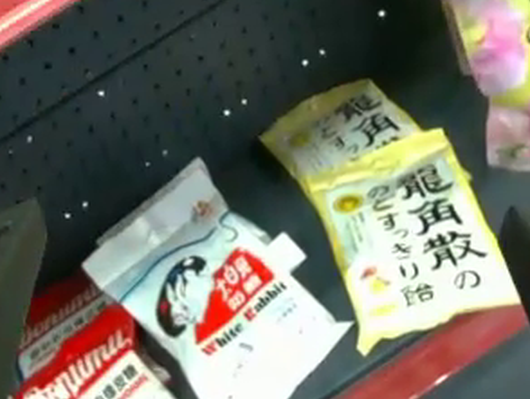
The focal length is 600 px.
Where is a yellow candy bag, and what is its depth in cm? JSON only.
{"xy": [410, 237], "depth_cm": 49.9}
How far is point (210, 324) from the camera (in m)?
0.50
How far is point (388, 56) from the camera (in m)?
0.65
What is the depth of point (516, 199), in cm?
51.7
